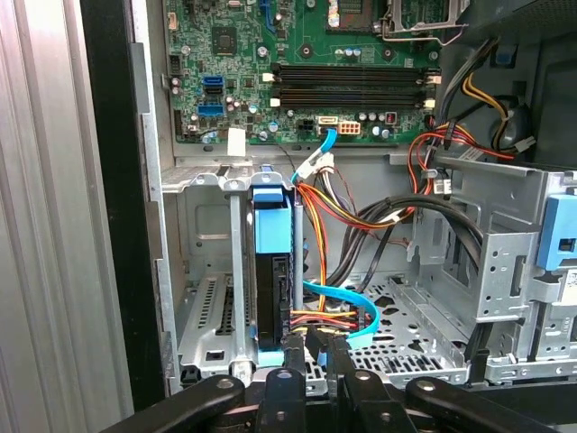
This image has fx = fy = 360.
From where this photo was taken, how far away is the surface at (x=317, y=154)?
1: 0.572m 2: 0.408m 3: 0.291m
3

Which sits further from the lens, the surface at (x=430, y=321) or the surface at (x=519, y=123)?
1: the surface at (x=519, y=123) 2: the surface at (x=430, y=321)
1

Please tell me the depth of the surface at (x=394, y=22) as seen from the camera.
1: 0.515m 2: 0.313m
2

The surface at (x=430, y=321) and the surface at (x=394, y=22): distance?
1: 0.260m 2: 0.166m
1

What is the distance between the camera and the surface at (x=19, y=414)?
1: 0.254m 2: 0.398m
2

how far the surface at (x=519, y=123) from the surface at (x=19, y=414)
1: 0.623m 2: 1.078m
1

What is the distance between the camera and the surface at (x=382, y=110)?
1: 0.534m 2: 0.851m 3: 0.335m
3

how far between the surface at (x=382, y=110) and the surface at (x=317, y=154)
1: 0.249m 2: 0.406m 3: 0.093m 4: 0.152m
3

